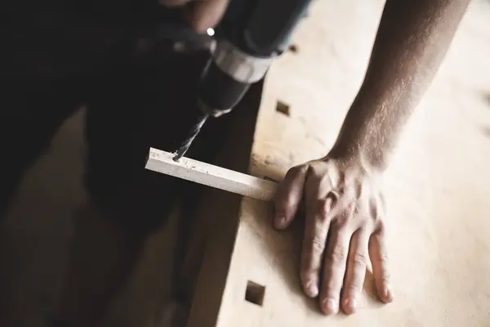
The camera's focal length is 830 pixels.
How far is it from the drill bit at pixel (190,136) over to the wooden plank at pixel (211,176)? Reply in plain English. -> Straight-line distance, the drill bit at pixel (190,136) to the wooden plank at pixel (211,176): 6.6 cm.
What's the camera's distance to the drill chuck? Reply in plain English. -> Along the camera's viewing axis, the drill chuck is 80.3 cm out.
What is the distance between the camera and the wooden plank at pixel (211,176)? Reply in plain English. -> From the viewpoint of this photo, the wooden plank at pixel (211,176) is 92.9 cm away.
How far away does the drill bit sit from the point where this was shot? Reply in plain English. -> The drill bit has a depth from the camera of 88.2 cm.
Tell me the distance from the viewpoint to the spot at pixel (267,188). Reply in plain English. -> The depth of the spot at pixel (267,188) is 94.0 cm.
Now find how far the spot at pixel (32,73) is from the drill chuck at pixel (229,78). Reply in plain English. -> The distance of the drill chuck at pixel (229,78) from the spot at pixel (32,73) is about 34.2 cm.
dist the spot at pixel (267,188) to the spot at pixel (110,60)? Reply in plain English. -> The 3D distance between the spot at pixel (267,188) and the spot at pixel (110,60) comes to 29.1 cm.
